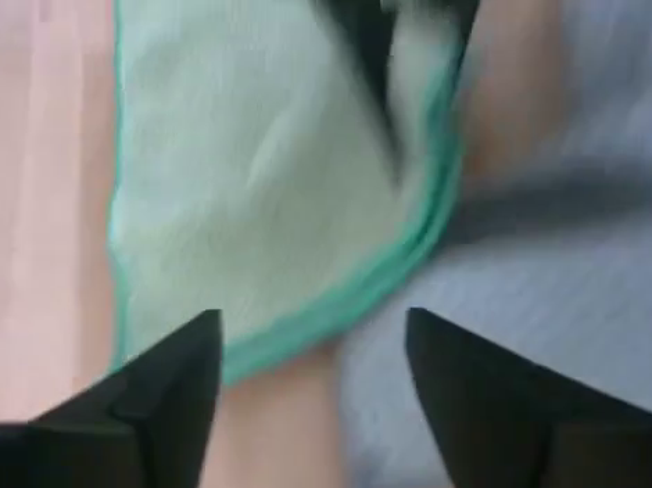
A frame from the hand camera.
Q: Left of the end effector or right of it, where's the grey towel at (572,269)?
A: right
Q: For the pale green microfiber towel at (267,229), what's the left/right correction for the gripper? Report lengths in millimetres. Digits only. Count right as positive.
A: -14
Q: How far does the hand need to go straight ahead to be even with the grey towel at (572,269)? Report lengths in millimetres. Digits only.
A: 43
